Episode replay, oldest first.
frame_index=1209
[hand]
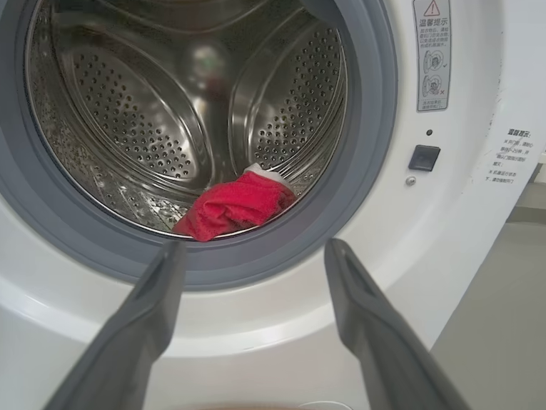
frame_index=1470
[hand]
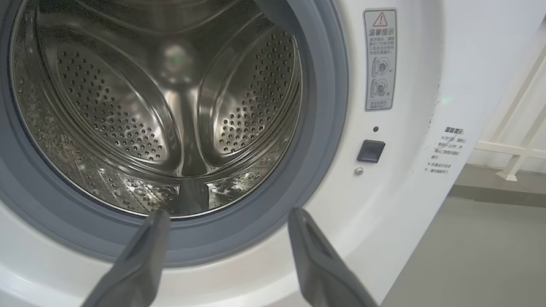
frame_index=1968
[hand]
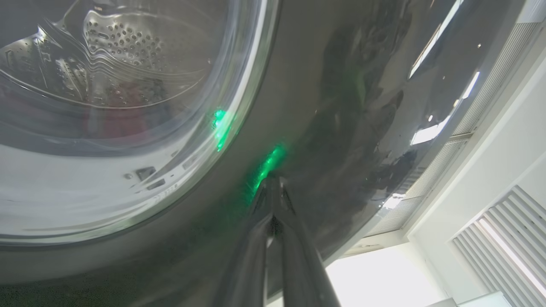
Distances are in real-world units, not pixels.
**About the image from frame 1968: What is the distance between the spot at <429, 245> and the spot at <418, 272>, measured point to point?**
0.371 meters

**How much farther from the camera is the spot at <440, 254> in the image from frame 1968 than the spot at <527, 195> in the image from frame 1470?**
0.781 meters

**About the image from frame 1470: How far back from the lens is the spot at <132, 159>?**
0.640 meters

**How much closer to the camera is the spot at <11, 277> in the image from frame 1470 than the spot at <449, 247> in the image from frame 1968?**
2.000 meters

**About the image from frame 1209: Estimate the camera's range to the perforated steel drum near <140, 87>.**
0.610 meters

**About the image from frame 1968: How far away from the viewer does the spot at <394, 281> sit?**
2.335 meters

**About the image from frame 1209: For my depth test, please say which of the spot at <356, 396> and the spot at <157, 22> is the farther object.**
the spot at <157, 22>

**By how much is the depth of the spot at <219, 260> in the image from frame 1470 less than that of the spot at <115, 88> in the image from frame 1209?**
0.270 meters

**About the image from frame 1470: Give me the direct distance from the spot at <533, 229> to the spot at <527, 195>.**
0.266 meters

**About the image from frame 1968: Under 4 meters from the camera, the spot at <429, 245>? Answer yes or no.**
yes

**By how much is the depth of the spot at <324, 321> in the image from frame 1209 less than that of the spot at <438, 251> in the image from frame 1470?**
0.677 meters

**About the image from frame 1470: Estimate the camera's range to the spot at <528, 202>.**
1.598 meters

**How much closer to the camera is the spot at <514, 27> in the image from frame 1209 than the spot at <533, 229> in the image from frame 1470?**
1.124 meters

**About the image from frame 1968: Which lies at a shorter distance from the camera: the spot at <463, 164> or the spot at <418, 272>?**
the spot at <463, 164>

